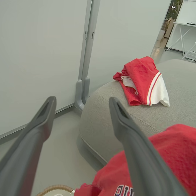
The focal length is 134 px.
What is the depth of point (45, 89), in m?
0.637
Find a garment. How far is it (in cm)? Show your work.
Position in the image: (144, 82)
Edges: (128, 62), (154, 104)
Apparent size = √((154 − 128)² + (104 − 62)²) = 49 px
Actual size ≈ 17.1 cm
Depth = focal length × actual size ÷ apparent size = 134 × 17.1 ÷ 49 = 46.8 cm
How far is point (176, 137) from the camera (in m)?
0.122
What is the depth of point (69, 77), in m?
0.718
